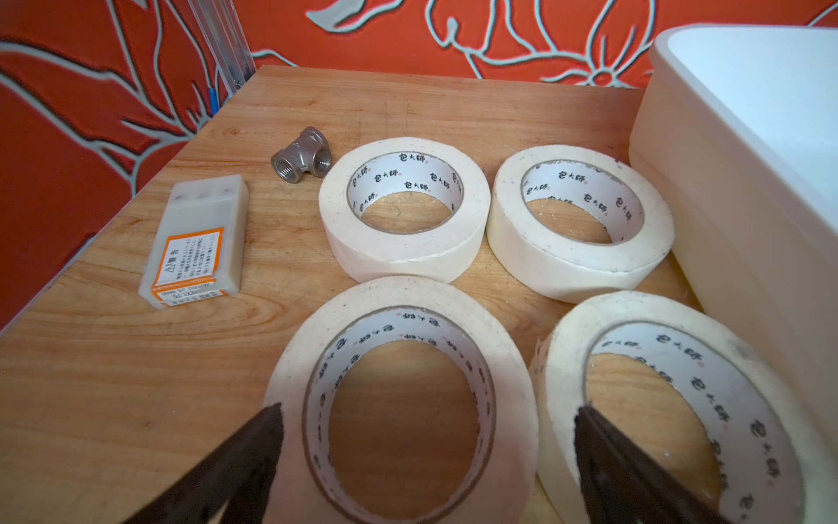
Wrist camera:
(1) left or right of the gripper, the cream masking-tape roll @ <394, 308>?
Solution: Left
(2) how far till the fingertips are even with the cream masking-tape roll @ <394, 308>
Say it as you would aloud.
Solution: Six centimetres
